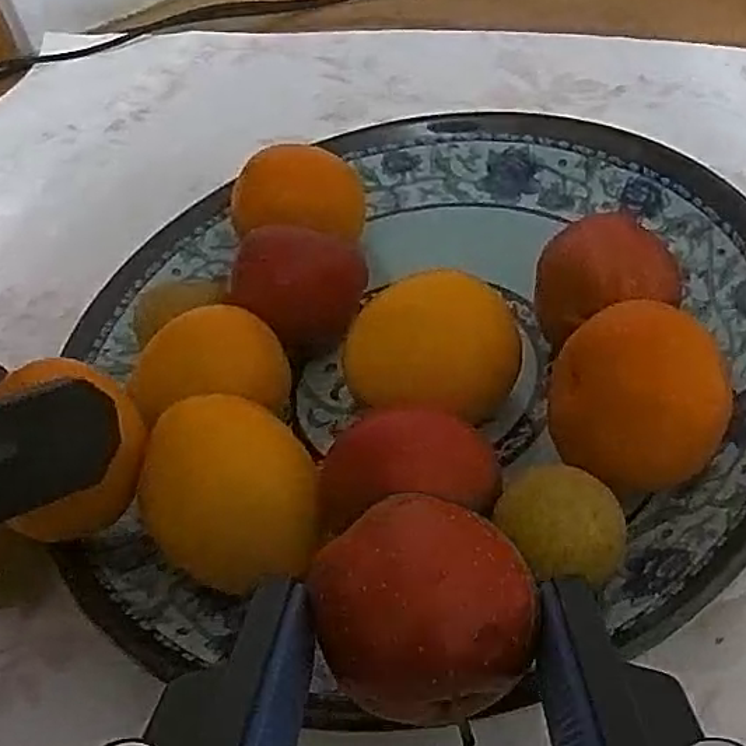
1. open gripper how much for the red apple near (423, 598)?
about 3.0 centimeters
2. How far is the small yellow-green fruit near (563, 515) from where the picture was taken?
about 14.0 centimeters
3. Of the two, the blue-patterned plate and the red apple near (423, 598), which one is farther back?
the blue-patterned plate
